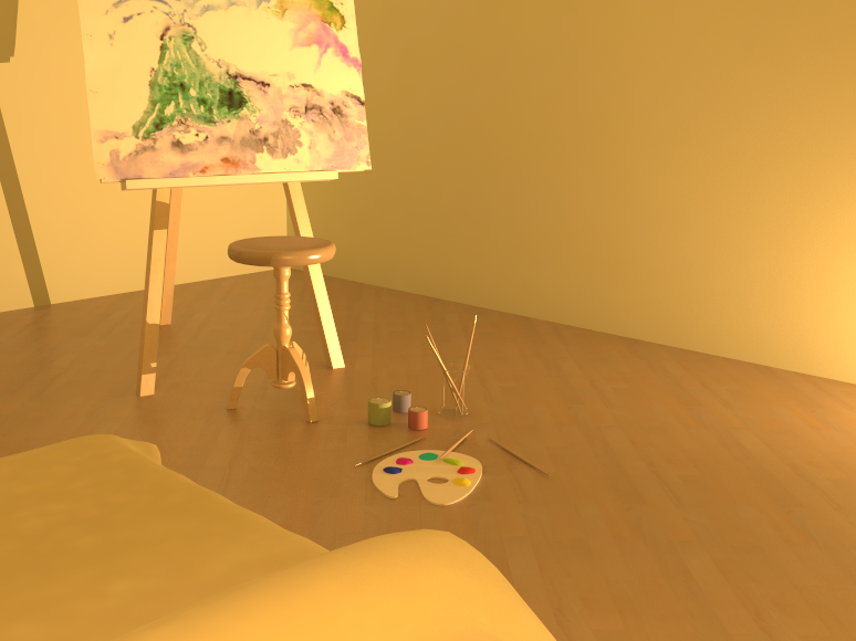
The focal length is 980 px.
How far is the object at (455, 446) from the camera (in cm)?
288.3
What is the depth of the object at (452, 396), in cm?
316.9
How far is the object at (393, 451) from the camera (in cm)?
284.6
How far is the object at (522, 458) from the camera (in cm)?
280.0
